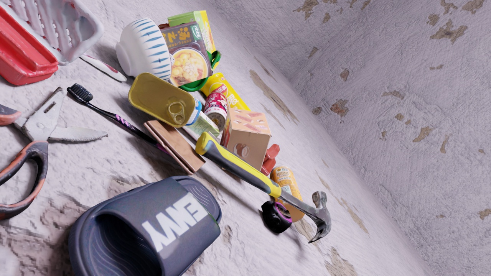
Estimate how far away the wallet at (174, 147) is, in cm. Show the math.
Opposite edges: (151, 120), (198, 170)
Actual size across the line of sight ≈ 10.6 cm
Size in pixels = sqrt((198 - 151)^2 + (170 - 120)^2) = 69 px
Focal length ≈ 350 px
Distance = focal length * actual size / size in pixels = 350 * 10.6 / 69 = 53.8 cm
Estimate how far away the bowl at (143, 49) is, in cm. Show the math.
Opposite edges: (136, 19), (136, 76)
Actual size across the line of sight ≈ 10.0 cm
Size in pixels = 76 - 19 = 57 px
Distance = focal length * actual size / size in pixels = 350 * 10.0 / 57 = 61.4 cm
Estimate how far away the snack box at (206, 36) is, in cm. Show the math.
Opposite edges: (197, 10), (210, 61)
Actual size across the line of sight ≈ 13.9 cm
Size in pixels = sqrt((210 - 197)^2 + (61 - 10)^2) = 53 px
Distance = focal length * actual size / size in pixels = 350 * 13.9 / 53 = 91.8 cm
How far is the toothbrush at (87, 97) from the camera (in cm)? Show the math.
Opposite edges: (72, 85), (168, 154)
Actual size across the line of sight ≈ 17.0 cm
Size in pixels = sqrt((168 - 72)^2 + (154 - 85)^2) = 118 px
Distance = focal length * actual size / size in pixels = 350 * 17.0 / 118 = 50.4 cm
